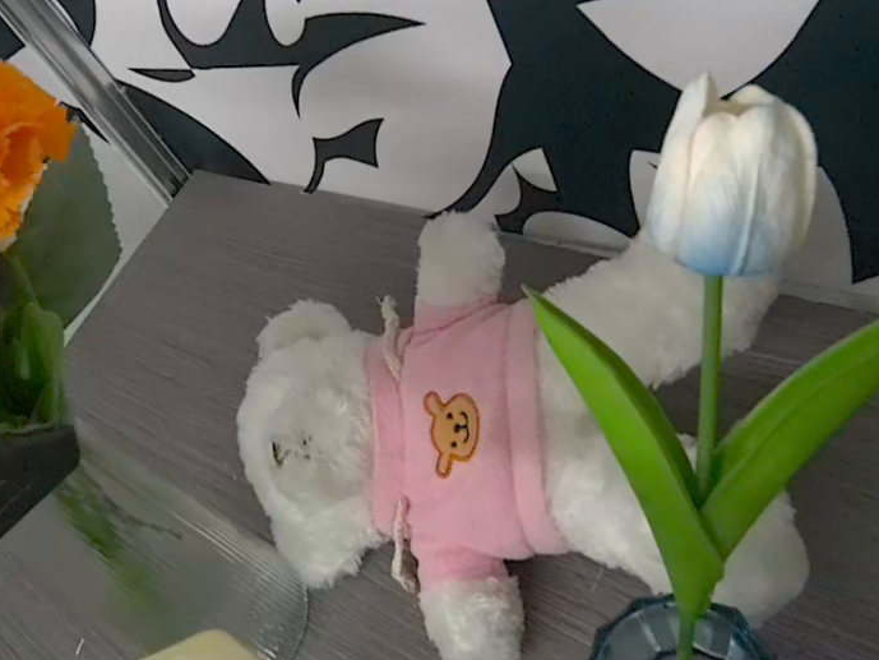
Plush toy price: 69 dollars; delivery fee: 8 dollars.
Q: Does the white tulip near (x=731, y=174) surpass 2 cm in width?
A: yes
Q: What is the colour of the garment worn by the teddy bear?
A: Pink
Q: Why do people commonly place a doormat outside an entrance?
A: A doormat allows people to wipe dirt and moisture from their shoes before entering.
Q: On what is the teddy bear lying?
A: A grey wood-grain surface
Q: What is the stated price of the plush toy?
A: The plush toy is priced at 69 dollars.
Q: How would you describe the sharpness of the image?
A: Slightly soft
